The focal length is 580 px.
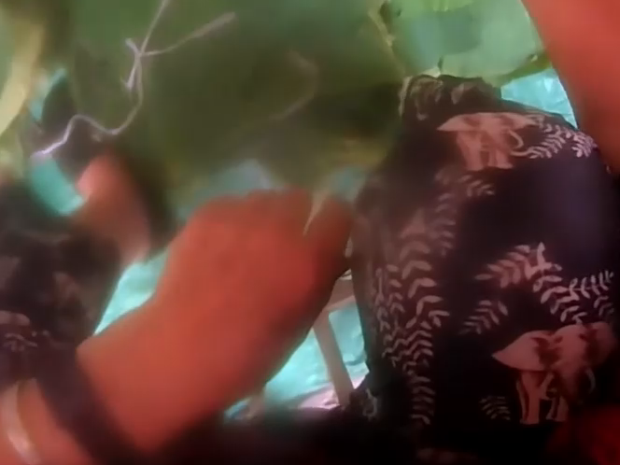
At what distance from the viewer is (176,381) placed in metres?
0.235

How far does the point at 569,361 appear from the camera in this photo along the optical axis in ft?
0.711

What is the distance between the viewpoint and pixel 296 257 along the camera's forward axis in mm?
270

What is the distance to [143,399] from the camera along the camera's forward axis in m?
0.233

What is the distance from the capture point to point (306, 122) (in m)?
0.636

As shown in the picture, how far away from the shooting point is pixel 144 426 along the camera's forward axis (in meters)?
0.238

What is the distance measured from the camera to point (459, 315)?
0.222 m

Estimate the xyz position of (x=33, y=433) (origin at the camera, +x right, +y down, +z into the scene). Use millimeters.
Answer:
(-124, 98, 234)

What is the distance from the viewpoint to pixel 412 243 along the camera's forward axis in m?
0.233

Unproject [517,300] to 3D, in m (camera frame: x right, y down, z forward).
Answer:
(0.079, 0.027, 0.208)

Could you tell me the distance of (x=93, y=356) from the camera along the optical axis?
0.240 meters
